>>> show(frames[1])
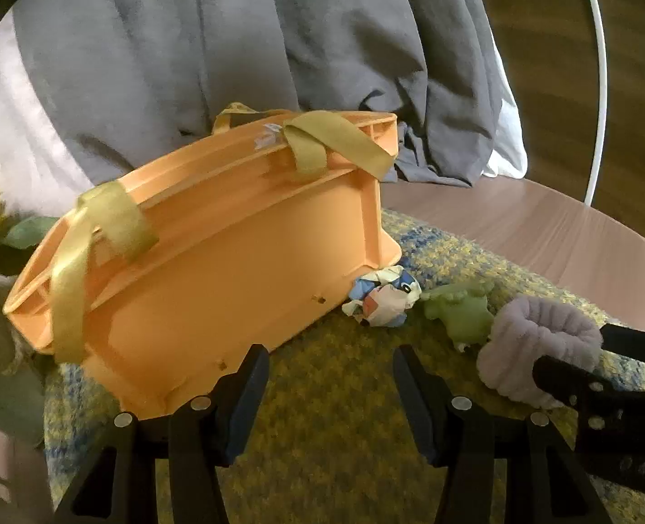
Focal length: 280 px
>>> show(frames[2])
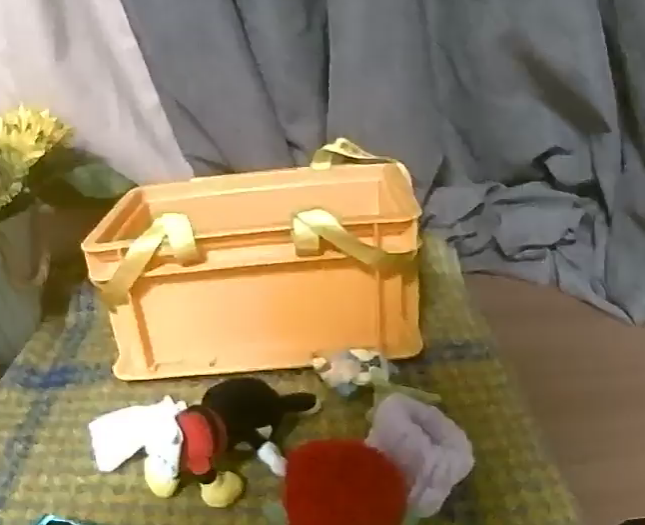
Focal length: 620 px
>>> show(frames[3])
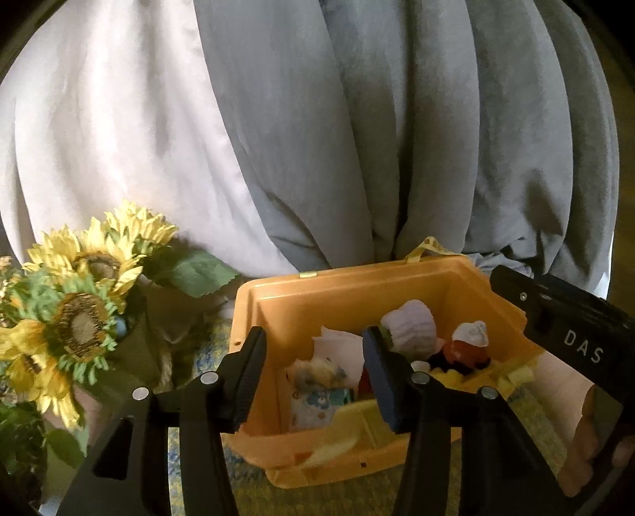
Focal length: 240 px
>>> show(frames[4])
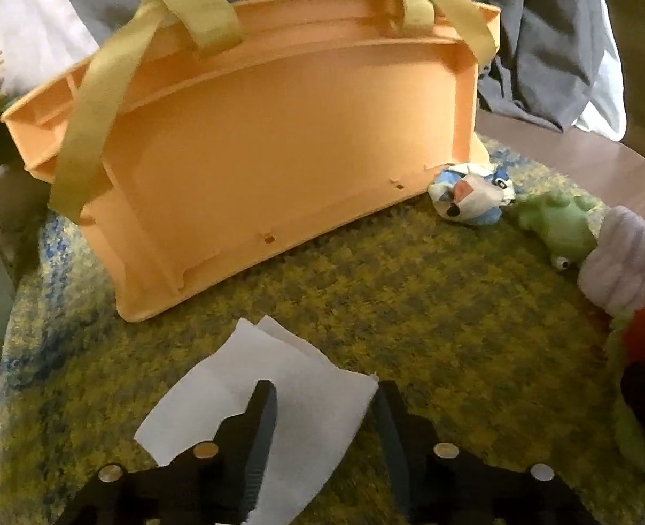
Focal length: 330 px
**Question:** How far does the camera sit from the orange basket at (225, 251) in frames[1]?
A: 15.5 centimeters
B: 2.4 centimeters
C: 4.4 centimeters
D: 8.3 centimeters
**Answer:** A

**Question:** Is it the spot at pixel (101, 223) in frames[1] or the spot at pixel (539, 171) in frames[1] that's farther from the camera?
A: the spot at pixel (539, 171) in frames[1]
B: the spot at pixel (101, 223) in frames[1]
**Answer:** A

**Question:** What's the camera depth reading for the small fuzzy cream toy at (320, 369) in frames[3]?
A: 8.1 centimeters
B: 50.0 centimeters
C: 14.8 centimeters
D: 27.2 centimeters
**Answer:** D

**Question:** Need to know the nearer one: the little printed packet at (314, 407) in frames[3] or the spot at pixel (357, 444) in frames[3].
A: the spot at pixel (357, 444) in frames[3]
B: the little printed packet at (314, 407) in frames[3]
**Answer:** A

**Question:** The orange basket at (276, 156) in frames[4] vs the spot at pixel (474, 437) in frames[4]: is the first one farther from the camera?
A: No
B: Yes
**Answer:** B

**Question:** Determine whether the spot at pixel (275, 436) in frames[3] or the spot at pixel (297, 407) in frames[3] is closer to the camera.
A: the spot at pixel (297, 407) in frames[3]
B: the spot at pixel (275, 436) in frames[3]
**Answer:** B

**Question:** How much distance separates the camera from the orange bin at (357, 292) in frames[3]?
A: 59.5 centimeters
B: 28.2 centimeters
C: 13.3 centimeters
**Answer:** B

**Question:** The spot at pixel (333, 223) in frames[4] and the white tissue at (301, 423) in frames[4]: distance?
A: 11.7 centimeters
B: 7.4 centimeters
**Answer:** A

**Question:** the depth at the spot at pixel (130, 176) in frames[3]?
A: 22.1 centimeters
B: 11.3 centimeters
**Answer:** A

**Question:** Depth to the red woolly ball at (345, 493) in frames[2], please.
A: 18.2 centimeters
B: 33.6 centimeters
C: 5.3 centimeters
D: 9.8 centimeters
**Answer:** B

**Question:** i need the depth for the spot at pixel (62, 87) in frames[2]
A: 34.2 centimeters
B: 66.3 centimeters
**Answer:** B

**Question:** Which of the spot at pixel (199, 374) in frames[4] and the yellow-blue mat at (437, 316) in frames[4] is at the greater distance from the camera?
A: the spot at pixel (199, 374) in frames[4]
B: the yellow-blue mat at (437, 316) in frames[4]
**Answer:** B

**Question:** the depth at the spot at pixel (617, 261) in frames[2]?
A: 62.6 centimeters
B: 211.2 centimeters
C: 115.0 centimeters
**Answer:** A

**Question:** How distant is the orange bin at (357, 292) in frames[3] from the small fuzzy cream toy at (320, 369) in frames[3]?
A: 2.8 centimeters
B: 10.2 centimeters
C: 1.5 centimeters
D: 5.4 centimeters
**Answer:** B

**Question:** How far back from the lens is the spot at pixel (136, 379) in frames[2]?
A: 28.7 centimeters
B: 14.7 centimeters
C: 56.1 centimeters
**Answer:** C

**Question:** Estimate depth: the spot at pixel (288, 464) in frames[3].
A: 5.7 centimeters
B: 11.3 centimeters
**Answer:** B

